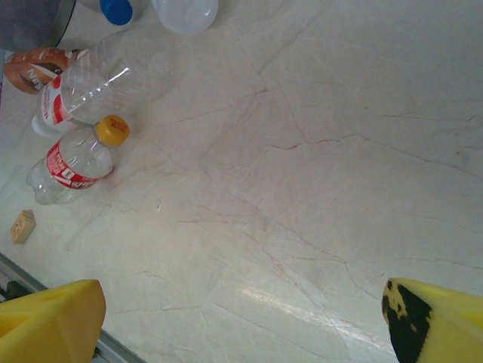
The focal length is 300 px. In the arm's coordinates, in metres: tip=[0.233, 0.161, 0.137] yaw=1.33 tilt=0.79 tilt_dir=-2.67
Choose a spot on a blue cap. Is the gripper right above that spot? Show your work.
Blue cap: pixel (118, 11)
Where the gripper would land: (346, 250)
Gap right in the picture ~ -0.217 m
Gap up in the picture ~ 0.241 m
Picture right, in the arm's axes = (cos(yaw), sin(yaw)) = (cos(1.33), sin(1.33)) = (0.238, 0.971)
Picture up, in the arm's axes = (-sin(yaw), cos(yaw)) = (-0.971, 0.238)
Move = gap right * picture right + gap up * picture up = -0.217 * (0.238, 0.971) + 0.241 * (-0.971, 0.238) = (-0.286, -0.153) m
Target = tip + move = (0.233, 0.161) + (-0.286, -0.153) = (-0.053, 0.008) m
Length of the move = sqrt((-0.286)**2 + (-0.153)**2) = 0.324 m
Lined up (within 0.02 m)? 0.324 >= 0.02, so no
